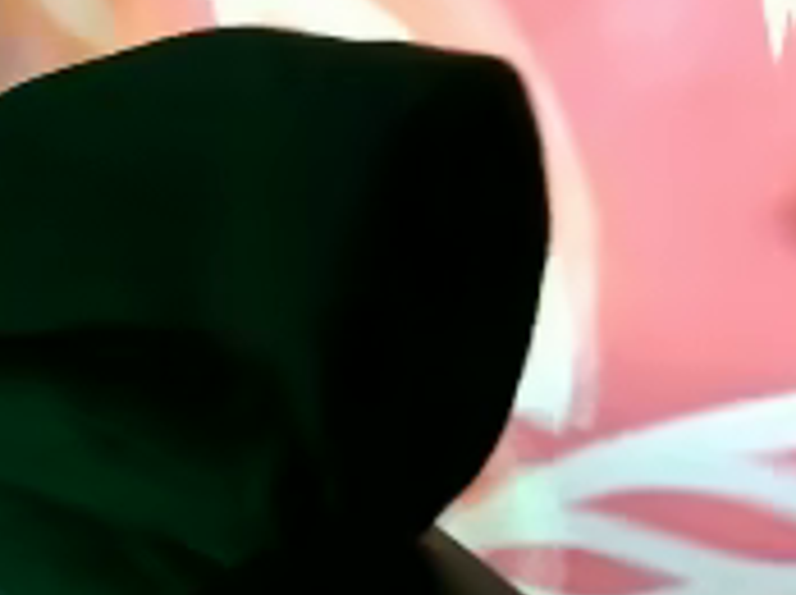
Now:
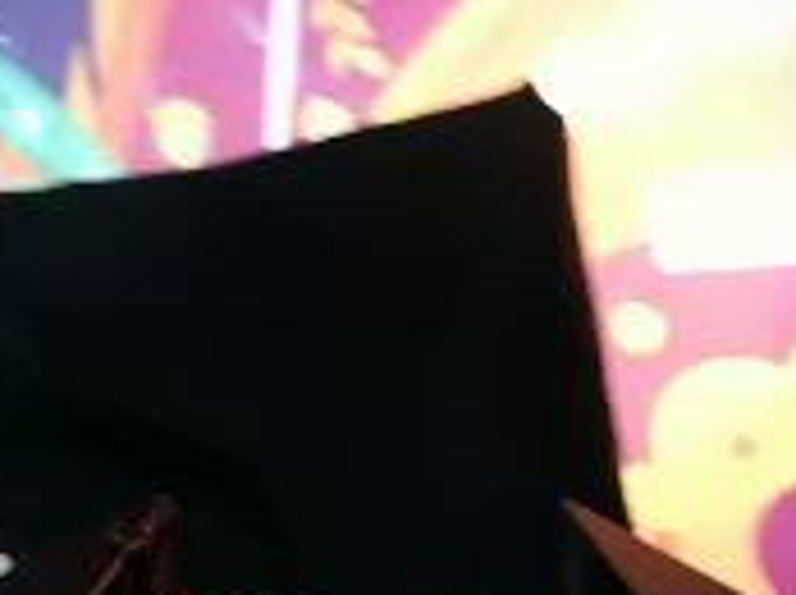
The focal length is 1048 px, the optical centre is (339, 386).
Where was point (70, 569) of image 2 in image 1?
on the gripper
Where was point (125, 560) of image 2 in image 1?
on the gripper
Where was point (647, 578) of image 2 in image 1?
on the gripper
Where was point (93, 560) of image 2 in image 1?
on the gripper
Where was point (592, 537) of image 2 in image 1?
on the gripper
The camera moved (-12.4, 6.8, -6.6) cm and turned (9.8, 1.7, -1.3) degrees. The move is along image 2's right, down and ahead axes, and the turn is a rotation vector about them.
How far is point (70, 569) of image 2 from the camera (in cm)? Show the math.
Match in image 1: it moves with the camera, so can't triangulate
Depth by eye ≈ 15.8 cm
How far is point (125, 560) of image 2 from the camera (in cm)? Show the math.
Match in image 1: it moves with the camera, so can't triangulate
Depth by eye ≈ 16.5 cm
